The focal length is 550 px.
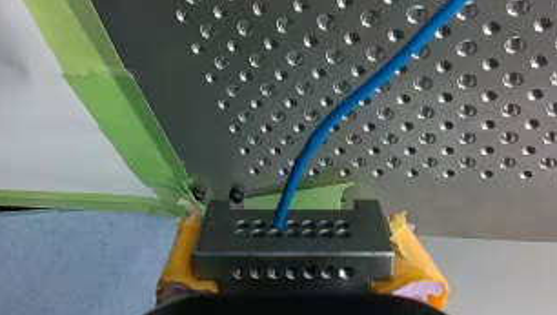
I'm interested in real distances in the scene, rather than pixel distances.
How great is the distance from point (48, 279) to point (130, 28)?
340 millimetres

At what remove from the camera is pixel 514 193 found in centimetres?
32.1

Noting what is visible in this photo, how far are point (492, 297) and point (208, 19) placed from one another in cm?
31.8

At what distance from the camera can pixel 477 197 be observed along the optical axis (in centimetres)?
33.0

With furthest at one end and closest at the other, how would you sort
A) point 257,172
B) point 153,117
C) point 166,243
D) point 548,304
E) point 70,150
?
point 166,243, point 548,304, point 70,150, point 257,172, point 153,117

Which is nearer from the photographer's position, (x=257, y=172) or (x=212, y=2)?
(x=212, y=2)

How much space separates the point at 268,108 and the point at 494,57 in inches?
4.76

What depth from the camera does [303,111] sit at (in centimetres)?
30.4

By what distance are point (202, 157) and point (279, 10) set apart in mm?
136

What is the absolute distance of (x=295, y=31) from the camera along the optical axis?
26.2 centimetres

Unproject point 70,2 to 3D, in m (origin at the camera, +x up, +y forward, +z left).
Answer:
(0.079, 0.281, 0.106)

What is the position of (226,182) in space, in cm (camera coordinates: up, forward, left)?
(-1.8, 37.8, 3.6)

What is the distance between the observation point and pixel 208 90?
30.8 cm

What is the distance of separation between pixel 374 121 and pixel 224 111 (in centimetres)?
8.6

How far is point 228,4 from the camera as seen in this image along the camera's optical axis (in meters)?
0.26

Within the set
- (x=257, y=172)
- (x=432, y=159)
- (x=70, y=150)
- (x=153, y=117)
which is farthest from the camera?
(x=70, y=150)

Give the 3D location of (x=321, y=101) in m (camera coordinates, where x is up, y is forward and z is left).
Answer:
(0.031, 0.296, -0.023)

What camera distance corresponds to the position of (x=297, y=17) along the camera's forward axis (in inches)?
10.06

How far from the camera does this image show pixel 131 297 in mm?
535

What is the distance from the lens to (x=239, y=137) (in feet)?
1.10

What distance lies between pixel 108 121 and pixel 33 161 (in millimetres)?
105

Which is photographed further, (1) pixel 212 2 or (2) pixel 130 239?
(2) pixel 130 239

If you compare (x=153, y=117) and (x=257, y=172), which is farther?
(x=257, y=172)
